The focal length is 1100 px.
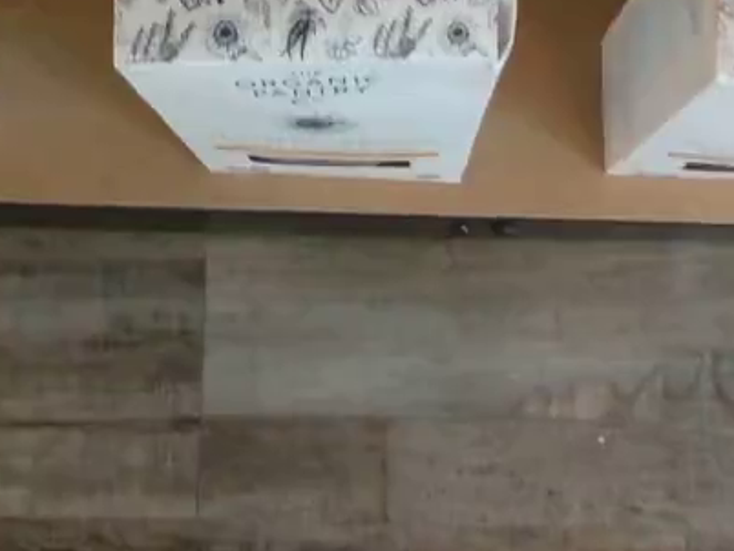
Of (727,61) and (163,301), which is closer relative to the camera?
(727,61)

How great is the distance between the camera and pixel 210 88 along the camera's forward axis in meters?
0.36

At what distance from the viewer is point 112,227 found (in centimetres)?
58.9

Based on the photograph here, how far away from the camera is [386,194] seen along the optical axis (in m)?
0.52

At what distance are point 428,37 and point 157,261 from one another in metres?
0.29

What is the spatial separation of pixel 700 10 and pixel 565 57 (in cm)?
17.0

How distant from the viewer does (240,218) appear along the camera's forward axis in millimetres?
587

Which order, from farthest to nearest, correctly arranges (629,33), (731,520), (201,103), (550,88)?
(731,520) → (550,88) → (629,33) → (201,103)

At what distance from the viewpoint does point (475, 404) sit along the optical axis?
22.57 inches

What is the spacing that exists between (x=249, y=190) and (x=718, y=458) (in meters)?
0.27

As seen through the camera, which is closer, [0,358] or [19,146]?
[19,146]

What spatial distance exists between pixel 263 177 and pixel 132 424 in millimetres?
157

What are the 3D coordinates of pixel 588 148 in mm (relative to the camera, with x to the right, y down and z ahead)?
(103, -59, 513)

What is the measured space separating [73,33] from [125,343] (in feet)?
0.54

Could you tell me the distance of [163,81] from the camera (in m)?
0.35

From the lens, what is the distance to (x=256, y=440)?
0.57 metres

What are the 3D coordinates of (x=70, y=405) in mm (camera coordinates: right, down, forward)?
(-156, 69, 579)

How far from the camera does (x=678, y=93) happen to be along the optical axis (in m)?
0.38

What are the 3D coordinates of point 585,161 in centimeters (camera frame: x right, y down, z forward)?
(10.1, -5.3, 51.3)

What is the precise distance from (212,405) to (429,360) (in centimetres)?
11.6

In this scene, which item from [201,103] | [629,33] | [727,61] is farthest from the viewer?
[629,33]

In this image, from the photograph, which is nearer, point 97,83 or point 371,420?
point 97,83

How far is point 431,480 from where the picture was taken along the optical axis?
57.0 cm
